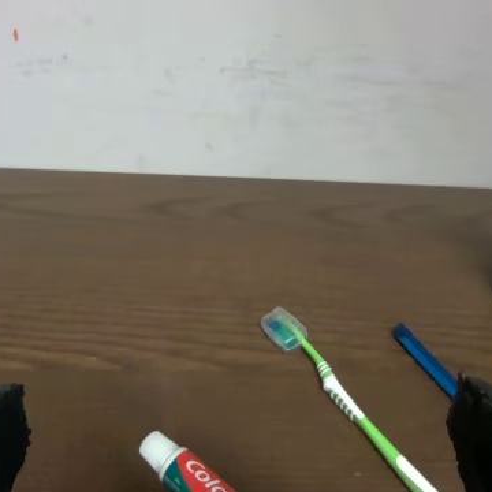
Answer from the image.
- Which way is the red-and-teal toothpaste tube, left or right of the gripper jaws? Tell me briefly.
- The red-and-teal toothpaste tube lies to the gripper's left.
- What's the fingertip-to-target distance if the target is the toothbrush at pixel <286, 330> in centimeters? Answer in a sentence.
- The Euclidean distance from the gripper fingertips to the toothbrush at pixel <286, 330> is 25.9cm.
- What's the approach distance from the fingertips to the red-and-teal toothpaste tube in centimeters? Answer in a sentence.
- Along where the gripper points, the separation between its tips and the red-and-teal toothpaste tube is 8.8cm.
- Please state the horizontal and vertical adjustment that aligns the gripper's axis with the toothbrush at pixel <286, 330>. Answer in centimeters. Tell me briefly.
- Shift 4.4cm right and 13.9cm down.
